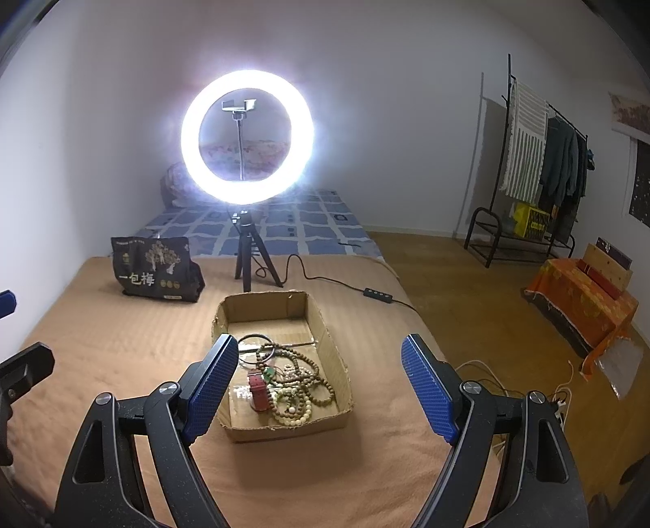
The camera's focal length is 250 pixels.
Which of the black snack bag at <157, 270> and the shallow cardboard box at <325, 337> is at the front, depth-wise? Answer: The shallow cardboard box, by the look of it.
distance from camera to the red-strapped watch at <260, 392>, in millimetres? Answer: Around 275 mm.
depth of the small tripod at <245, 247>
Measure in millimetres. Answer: That's 489 mm.
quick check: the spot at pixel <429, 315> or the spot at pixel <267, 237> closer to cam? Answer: Looks like the spot at pixel <267, 237>.
